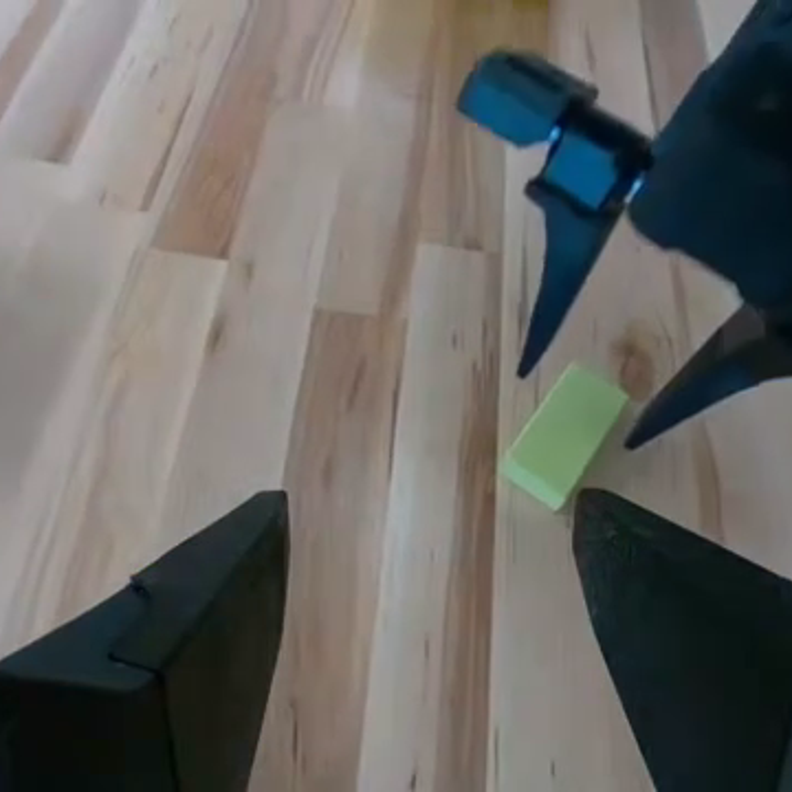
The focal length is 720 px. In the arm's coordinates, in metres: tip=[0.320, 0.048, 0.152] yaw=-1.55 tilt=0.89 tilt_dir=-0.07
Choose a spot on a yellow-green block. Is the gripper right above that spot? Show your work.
Yellow-green block: pixel (544, 463)
Going straight down, the gripper lands at: (359, 695)
Error right in the image ≈ 0.076 m
Error up in the image ≈ 0.091 m
Image right, in the arm's axes = (cos(yaw), sin(yaw)) = (cos(-1.55), sin(-1.55)) = (0.021, -1.000)
Image up, in the arm's axes = (-sin(yaw), cos(yaw)) = (1.000, 0.021)
Move = error right × image right + error up × image up = 0.076 × (0.021, -1.000) + 0.091 × (1.000, 0.021) = (0.093, -0.074) m
New position = tip + move = (0.320, 0.048) + (0.093, -0.074) = (0.413, -0.026) m
Distance to move = √(0.093² + (-0.074)²) = 0.119 m
Lined up (within 0.02 m)? 0.119 ≥ 0.02, so no
